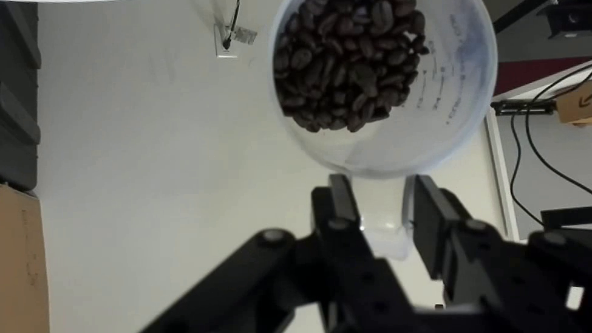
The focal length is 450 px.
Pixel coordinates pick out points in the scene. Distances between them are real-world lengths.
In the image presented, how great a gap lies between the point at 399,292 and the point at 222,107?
4.204 feet

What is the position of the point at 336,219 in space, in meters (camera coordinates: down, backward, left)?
(0.016, -0.132, -0.012)

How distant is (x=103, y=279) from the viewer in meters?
1.077

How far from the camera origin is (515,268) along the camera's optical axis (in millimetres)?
103

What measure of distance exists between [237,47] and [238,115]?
0.236 metres

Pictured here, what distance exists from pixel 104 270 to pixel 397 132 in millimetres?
1062

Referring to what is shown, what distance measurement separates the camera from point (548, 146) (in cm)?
178.7

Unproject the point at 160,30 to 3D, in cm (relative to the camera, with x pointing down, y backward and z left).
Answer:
(-41.5, -135.1, 41.3)

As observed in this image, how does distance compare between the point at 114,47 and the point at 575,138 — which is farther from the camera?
the point at 575,138

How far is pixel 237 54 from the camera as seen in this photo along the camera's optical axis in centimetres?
139.8

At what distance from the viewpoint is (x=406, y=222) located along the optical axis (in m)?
0.171

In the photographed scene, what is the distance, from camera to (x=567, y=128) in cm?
181.5

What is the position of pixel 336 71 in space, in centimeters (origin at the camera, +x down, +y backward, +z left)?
(-3.8, -17.7, -1.6)

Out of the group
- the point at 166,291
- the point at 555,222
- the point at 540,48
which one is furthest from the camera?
the point at 166,291

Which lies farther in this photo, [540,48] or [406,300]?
[540,48]

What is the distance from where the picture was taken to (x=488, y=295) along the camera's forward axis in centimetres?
10.2

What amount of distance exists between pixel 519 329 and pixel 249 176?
1.221 metres

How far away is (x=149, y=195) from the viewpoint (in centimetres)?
117.7

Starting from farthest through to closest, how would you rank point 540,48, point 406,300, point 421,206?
point 540,48
point 421,206
point 406,300

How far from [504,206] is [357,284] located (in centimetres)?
149.4

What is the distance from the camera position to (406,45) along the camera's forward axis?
176 millimetres

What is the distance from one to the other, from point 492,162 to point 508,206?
0.165 m

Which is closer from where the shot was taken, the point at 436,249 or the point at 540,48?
the point at 436,249
